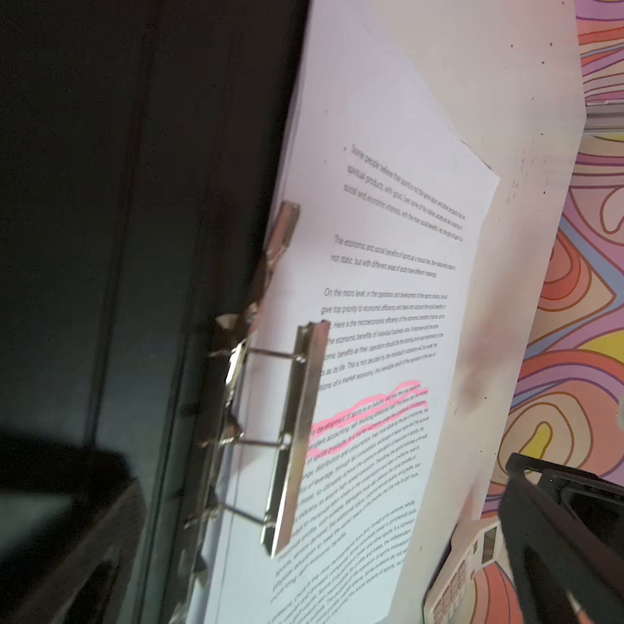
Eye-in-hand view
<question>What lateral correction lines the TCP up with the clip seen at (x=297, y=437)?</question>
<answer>0.004 m left</answer>
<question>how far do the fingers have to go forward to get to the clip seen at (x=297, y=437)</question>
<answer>0.018 m</answer>
